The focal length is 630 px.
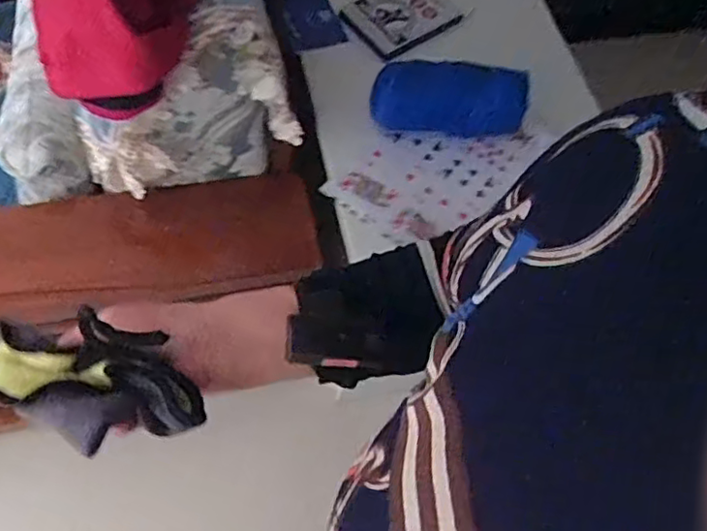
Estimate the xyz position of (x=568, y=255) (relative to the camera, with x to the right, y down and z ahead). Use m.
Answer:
(0.084, -0.004, 0.250)

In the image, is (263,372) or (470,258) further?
(263,372)

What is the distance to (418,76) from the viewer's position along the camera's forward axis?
3.011ft

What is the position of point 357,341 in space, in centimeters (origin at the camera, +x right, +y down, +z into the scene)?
(0.3, 5.2, 43.7)

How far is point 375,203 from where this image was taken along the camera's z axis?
35.90 inches

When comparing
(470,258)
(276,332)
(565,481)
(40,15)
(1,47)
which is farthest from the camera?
(1,47)

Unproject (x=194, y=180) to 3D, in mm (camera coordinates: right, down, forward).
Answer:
(-255, -136, 999)

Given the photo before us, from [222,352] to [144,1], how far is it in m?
0.426

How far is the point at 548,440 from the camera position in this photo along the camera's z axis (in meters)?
0.251

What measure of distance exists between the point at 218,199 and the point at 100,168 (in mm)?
186

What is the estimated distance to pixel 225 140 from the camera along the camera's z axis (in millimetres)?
917

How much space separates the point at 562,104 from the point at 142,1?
2.065 ft

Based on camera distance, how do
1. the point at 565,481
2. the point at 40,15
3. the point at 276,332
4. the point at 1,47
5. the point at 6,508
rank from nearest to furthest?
the point at 565,481
the point at 276,332
the point at 40,15
the point at 1,47
the point at 6,508

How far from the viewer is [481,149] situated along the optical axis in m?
0.986

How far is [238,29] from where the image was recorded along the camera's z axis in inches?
28.23

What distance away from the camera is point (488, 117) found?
3.180 feet

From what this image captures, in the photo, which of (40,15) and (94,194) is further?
(94,194)

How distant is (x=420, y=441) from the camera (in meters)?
0.294

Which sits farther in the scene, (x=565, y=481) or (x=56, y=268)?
(x=56, y=268)

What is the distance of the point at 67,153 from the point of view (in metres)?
0.944

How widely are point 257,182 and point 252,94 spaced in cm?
21.1

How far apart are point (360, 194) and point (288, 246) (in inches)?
6.86

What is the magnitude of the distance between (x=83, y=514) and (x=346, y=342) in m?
1.683
